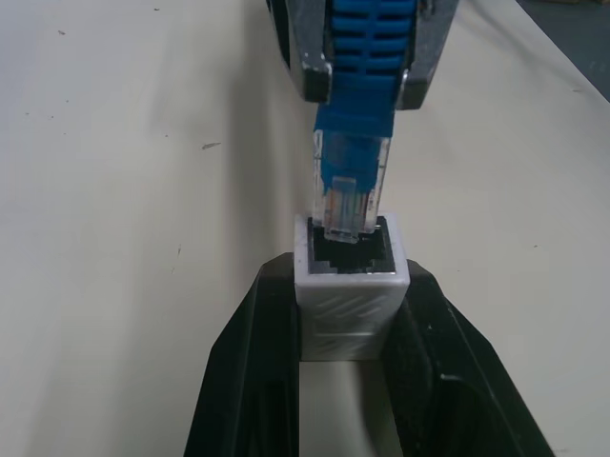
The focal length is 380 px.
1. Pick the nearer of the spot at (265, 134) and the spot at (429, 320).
the spot at (429, 320)
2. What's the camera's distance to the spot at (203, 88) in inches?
6.6 inches
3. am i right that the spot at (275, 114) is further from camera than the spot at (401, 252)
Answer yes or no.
yes
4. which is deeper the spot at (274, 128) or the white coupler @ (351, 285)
the spot at (274, 128)
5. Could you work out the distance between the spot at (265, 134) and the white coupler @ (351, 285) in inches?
3.8 inches
